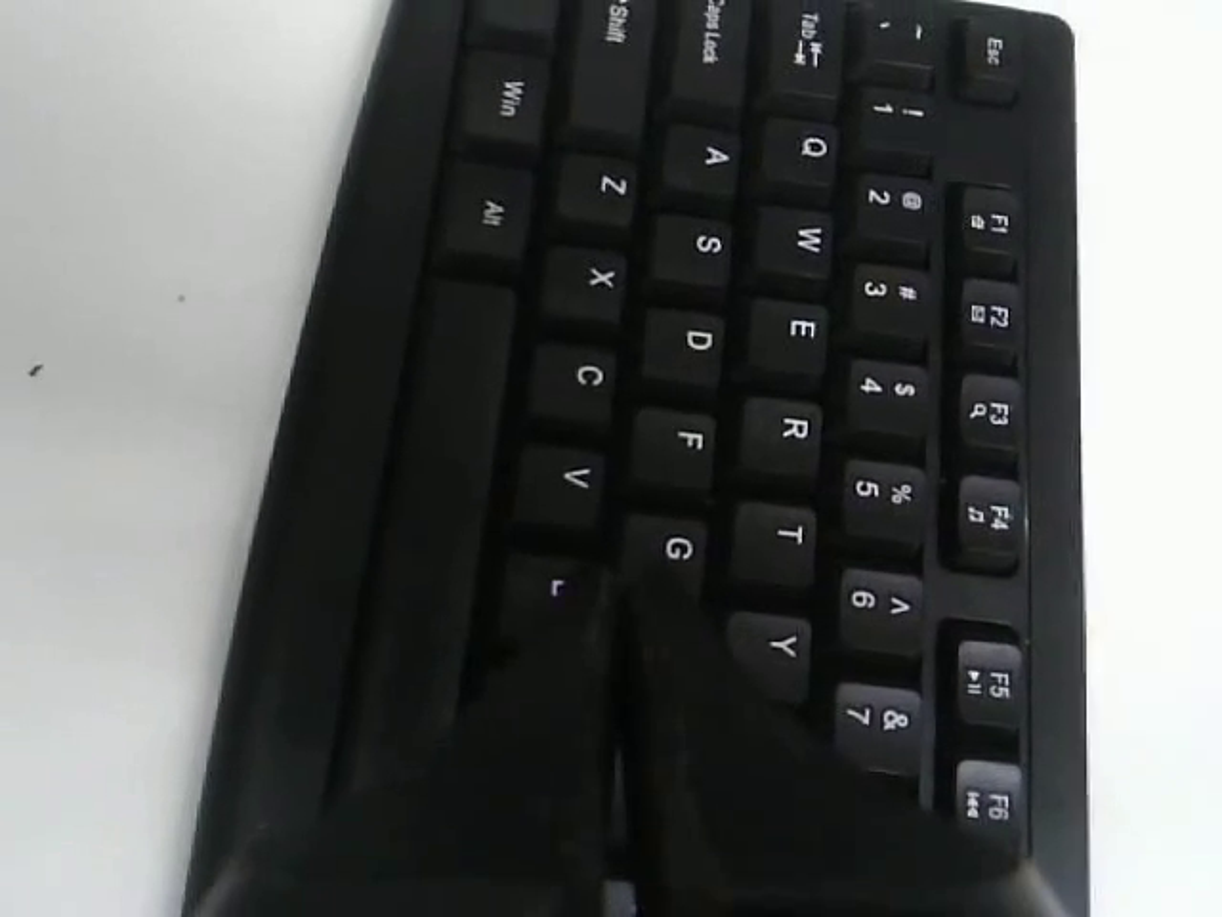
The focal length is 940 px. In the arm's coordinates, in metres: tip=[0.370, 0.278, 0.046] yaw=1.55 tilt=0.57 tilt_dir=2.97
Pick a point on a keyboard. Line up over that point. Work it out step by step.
Keyboard: at (697, 287)
Where the gripper would land: (593, 669)
Gap right in the image ~ 0.018 m
Gap up in the image ~ 0.067 m
Image right, in the arm's axes = (cos(yaw), sin(yaw)) = (cos(1.55), sin(1.55)) = (0.021, 1.000)
Image up, in the arm's axes = (-sin(yaw), cos(yaw)) = (-1.000, 0.021)
Move = gap right * image right + gap up * image up = 0.018 * (0.021, 1.000) + 0.067 * (-1.000, 0.021) = (-0.067, 0.019) m
Goal = tip + move = (0.370, 0.278) + (-0.067, 0.019) = (0.303, 0.297) m
Distance to move = sqrt((-0.067)**2 + 0.019**2) = 0.070 m
Lined up before moving (within 0.02 m)? 0.070 >= 0.02, so no
